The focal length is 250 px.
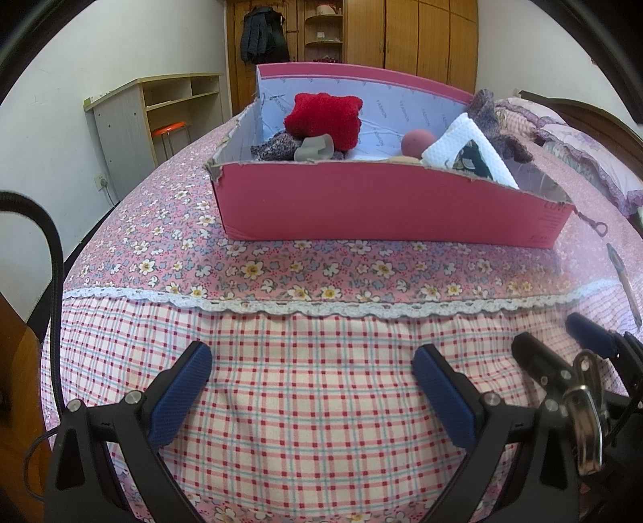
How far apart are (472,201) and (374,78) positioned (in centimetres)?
17.1

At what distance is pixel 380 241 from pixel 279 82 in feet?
0.610

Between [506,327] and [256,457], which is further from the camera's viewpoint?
[506,327]

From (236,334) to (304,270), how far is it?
4.7 centimetres

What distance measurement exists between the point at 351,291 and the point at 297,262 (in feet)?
0.106

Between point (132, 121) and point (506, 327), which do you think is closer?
point (506, 327)

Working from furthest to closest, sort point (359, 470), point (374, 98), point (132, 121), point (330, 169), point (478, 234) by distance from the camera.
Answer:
point (132, 121), point (374, 98), point (478, 234), point (330, 169), point (359, 470)

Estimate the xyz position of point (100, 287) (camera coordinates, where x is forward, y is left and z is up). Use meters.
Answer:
(0.119, 0.138, -0.008)

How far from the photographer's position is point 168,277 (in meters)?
0.123

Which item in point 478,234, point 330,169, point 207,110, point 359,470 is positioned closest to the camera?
point 359,470

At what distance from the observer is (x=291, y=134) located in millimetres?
176

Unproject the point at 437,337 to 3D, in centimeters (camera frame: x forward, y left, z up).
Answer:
(10.3, -6.0, -2.9)

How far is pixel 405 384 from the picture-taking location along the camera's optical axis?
9.1 centimetres

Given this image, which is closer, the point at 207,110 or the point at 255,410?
the point at 255,410

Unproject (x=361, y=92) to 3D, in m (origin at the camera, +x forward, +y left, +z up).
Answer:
(0.194, -0.051, 0.183)

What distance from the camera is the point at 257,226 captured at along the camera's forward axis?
0.127 metres

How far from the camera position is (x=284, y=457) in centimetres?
7.3

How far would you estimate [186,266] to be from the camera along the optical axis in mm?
127

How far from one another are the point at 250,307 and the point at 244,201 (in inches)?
2.03

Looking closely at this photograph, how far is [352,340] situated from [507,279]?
112 mm

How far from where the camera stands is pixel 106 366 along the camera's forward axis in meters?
0.091

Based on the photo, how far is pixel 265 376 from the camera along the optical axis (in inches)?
3.71

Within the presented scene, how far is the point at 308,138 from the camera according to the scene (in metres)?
0.154
